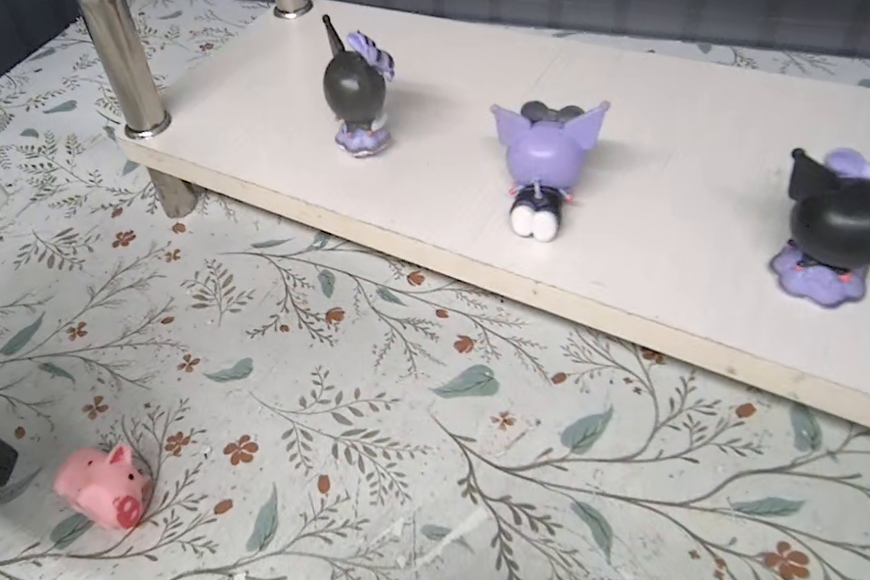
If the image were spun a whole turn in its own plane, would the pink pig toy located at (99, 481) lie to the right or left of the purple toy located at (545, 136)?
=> Left.
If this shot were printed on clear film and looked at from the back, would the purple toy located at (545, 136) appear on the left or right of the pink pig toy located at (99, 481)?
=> Left.
